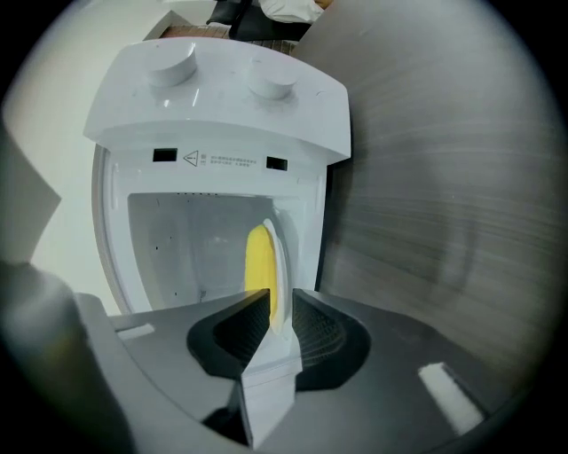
### Could you estimate how far the surface at (397, 289) is from the camera (centimetres)?
roughly 8.7 cm

### Could you estimate how far the surface at (334, 271) is from the camera (centimetres)?
roughly 15.6 cm

### Could you estimate how far the surface at (358, 135) is from the camera (centimetres)?
roughly 11.5 cm

### Could you estimate how far the surface at (276, 348) is from the camera (centimetres)?
roughly 20.1 cm

### Could you estimate how far the surface at (357, 224) is from the camera (centimetres)?
roughly 12.8 cm

### Could you estimate how far the surface at (347, 281) is from the camera (centimetres)?
roughly 13.7 cm

